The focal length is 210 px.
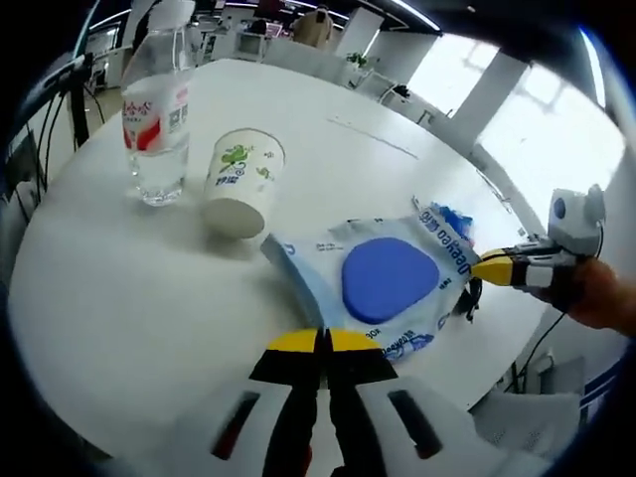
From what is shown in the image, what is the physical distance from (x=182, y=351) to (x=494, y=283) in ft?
0.901

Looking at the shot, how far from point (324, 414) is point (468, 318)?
216mm

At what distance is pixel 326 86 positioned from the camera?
0.702 meters

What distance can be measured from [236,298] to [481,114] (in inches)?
133.08

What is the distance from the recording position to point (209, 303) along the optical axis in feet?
0.421

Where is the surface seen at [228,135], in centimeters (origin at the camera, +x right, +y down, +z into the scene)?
(-8.2, -8.6, 15.1)

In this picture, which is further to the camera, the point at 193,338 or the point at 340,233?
the point at 340,233

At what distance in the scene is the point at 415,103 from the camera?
2.853 m

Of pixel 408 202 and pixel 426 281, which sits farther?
pixel 408 202

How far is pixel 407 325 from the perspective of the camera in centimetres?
15.2

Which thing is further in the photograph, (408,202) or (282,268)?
(408,202)

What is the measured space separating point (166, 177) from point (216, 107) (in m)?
0.255

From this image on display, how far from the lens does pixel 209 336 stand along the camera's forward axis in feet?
0.377

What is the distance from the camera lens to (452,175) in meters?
0.628

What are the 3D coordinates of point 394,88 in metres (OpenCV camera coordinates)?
(1.140, -2.402, 2.648)

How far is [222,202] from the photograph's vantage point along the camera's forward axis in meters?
0.128

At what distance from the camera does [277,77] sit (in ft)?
1.876
